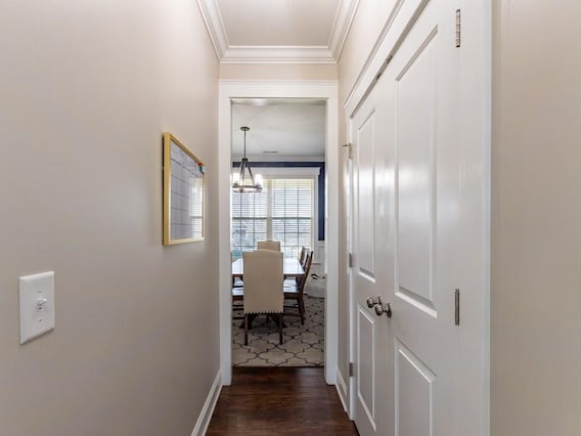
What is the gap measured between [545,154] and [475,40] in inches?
14.2

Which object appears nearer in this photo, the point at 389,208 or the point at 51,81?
the point at 51,81

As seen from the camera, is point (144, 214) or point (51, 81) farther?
point (144, 214)

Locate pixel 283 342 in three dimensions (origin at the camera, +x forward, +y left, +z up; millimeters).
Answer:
(3457, 78, -1343)

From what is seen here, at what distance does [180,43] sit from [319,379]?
101 inches

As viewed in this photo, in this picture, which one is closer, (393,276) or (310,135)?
(393,276)

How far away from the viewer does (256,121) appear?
4.40 meters

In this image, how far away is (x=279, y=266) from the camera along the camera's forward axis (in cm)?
342

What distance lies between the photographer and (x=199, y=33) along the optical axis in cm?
194

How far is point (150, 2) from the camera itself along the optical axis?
1.18 m

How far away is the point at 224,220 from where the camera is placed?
2546mm

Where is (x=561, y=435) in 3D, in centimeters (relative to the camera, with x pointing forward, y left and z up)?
(60, -49, -39)

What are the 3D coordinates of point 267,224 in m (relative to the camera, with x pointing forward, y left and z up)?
(6.64, 0.49, -0.14)

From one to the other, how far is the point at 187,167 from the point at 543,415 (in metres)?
1.54

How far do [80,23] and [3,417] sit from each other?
83 centimetres

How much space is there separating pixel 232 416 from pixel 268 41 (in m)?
2.70

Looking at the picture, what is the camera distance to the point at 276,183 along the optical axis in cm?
663

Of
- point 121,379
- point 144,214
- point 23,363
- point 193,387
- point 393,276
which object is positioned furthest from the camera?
point 193,387

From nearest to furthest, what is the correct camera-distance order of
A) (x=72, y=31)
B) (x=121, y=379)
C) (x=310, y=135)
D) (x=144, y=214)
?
(x=72, y=31) → (x=121, y=379) → (x=144, y=214) → (x=310, y=135)

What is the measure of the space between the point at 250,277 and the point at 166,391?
2050 millimetres

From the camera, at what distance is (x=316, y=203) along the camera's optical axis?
21.7 ft

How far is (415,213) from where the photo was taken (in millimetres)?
1163

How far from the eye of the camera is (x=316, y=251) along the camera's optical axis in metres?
6.61
